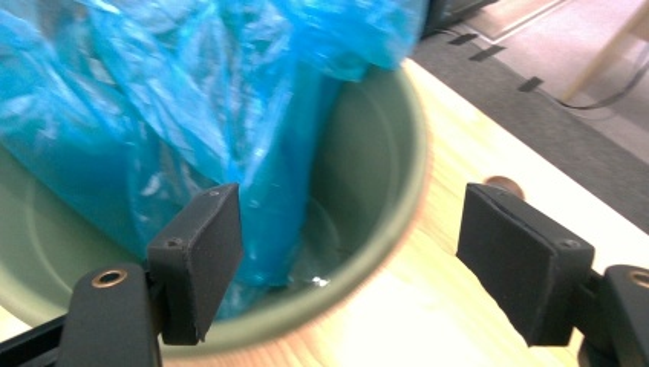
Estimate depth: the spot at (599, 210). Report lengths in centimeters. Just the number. 37.9
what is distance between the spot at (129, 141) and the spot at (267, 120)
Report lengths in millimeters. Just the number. 73
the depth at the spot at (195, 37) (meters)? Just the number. 0.183
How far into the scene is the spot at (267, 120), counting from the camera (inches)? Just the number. 7.0
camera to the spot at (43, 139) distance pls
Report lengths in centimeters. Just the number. 15.7
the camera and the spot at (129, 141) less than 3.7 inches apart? Nope
